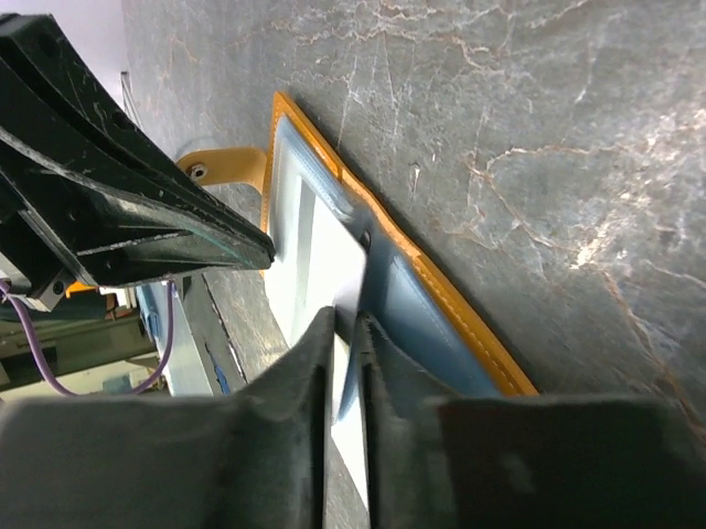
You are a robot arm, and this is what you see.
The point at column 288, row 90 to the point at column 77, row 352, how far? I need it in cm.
487.6 centimetres
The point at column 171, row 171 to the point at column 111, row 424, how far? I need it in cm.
16.2 centimetres
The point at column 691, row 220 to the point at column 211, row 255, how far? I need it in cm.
16.9 centimetres
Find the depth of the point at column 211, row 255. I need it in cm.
19.1 centimetres
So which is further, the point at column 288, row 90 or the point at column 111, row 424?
The point at column 288, row 90
